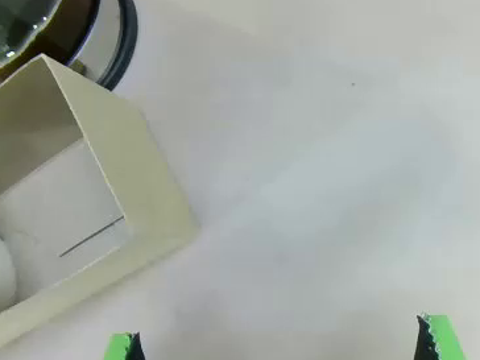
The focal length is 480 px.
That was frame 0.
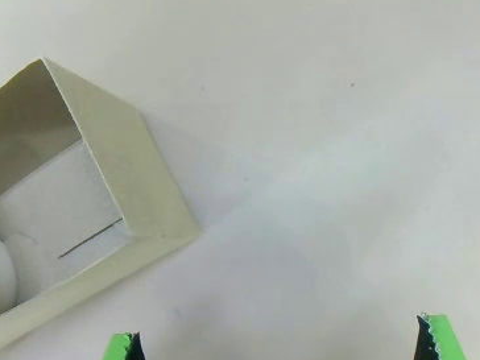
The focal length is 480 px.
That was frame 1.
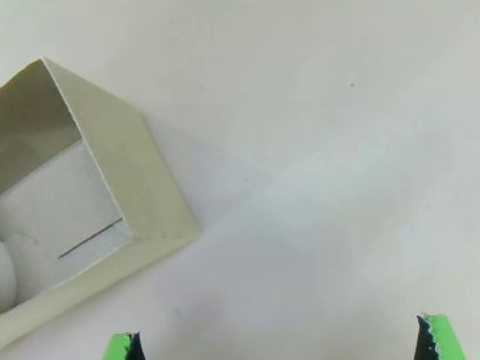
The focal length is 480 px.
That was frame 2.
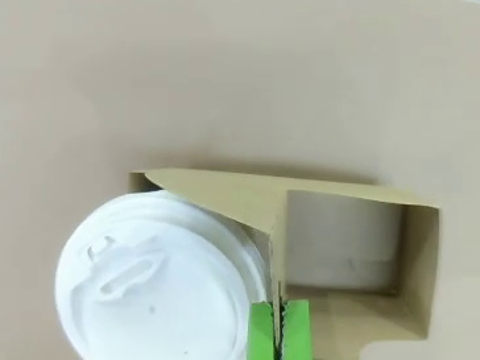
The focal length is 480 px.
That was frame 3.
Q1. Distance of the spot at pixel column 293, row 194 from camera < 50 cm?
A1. Yes.

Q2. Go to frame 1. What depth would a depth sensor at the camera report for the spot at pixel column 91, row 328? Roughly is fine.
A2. 26 cm.

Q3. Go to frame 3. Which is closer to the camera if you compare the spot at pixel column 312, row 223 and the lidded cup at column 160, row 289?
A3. The lidded cup at column 160, row 289.

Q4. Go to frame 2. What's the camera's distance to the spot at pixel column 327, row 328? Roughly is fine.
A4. 23 cm.

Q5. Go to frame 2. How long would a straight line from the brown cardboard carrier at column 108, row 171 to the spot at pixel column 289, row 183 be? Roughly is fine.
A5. 10 cm.

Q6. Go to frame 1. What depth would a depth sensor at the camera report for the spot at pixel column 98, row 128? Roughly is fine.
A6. 19 cm.

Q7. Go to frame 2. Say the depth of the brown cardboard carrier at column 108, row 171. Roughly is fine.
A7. 18 cm.

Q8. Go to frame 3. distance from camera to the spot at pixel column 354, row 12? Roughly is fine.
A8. 37 cm.

